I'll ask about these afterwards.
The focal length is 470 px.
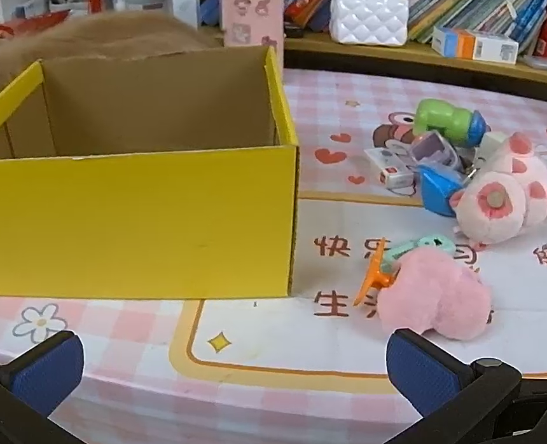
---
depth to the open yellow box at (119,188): 27 cm
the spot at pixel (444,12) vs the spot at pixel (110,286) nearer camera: the spot at pixel (110,286)
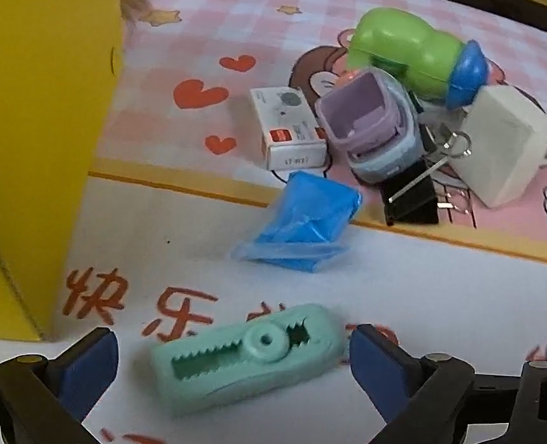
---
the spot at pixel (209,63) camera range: 31 cm
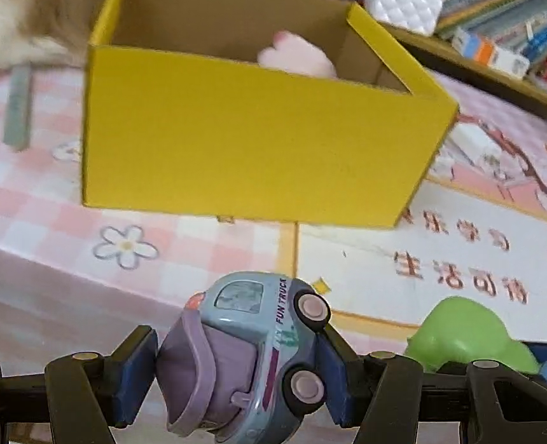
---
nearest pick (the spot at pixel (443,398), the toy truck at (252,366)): the spot at pixel (443,398)
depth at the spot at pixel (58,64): 42 cm
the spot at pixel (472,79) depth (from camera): 77 cm
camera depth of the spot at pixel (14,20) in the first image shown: 78 cm
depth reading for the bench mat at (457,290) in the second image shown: 20 cm
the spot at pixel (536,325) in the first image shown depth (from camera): 31 cm
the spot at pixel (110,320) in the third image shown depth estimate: 27 cm
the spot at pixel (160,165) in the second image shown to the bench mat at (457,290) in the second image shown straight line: 15 cm
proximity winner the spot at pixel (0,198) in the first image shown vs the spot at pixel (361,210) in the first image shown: the spot at pixel (0,198) in the first image shown
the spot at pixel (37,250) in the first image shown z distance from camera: 29 cm
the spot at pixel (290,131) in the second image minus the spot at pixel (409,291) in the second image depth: 4 cm
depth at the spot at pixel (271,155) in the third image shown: 30 cm
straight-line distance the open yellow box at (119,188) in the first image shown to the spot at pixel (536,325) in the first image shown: 30 cm
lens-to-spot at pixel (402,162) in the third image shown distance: 32 cm
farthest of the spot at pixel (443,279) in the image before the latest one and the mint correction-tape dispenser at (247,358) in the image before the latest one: the spot at pixel (443,279) in the image before the latest one
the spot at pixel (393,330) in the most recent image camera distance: 30 cm
